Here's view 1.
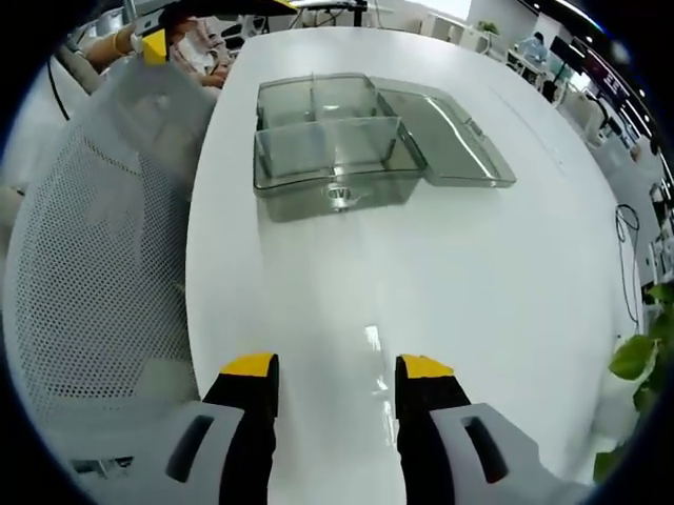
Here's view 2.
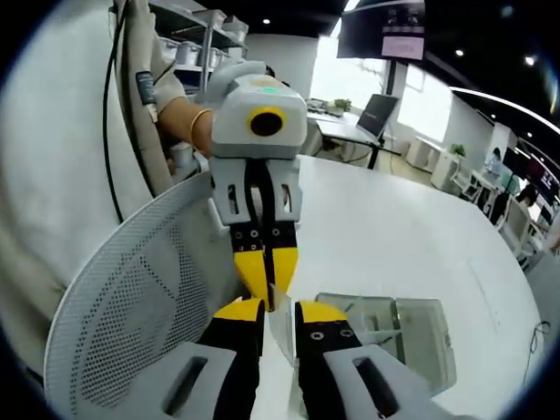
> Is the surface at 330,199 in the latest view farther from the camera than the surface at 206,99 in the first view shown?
Yes
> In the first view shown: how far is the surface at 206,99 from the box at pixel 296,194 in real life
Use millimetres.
282 millimetres
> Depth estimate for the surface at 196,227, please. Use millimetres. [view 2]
217 millimetres
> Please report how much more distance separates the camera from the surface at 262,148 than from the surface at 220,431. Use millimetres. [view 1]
101 millimetres
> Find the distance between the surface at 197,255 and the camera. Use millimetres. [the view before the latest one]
153 millimetres
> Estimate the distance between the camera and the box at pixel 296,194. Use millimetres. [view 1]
128 millimetres
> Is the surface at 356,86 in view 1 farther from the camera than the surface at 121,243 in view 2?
Yes
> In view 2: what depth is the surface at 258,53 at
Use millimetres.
3493 millimetres
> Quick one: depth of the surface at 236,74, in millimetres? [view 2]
120 millimetres
